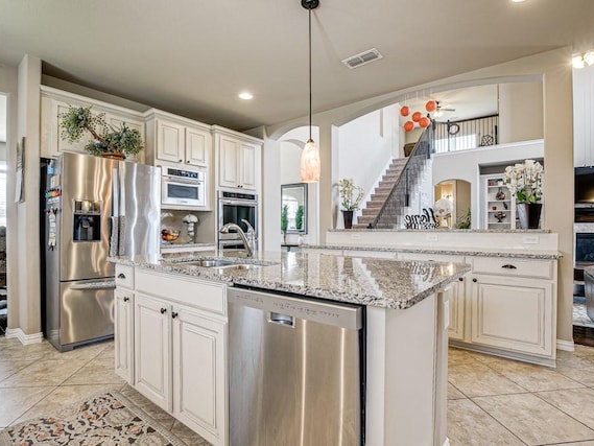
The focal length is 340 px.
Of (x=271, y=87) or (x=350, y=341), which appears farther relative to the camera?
(x=271, y=87)

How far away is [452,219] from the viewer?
10.1 meters

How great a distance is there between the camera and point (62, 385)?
7.70 ft

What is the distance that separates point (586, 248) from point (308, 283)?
7102 mm

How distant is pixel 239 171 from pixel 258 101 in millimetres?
1053

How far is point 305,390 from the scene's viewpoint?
4.07 ft

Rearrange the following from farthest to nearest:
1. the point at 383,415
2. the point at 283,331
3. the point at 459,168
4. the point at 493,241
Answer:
the point at 459,168 → the point at 493,241 → the point at 283,331 → the point at 383,415

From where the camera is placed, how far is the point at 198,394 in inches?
66.1

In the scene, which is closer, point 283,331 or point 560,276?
point 283,331

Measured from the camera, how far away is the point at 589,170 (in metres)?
6.27

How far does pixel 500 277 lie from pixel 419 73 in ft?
7.05

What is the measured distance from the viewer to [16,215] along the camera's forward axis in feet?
11.0

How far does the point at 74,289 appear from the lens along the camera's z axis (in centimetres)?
303

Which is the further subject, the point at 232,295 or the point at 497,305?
the point at 497,305

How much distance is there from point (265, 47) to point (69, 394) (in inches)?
121

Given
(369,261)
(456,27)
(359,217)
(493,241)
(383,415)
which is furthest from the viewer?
(359,217)

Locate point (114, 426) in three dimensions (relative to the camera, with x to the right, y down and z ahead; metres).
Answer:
(-1.04, 1.15, 1.88)

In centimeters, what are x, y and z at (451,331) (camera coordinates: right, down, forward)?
(138, 97, 305)

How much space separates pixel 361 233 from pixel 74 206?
306cm

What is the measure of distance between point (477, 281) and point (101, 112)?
4.10 m

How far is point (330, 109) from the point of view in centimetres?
454

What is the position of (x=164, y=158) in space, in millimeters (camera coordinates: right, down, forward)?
(-1592, -776, 3994)

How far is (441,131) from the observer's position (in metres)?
10.5
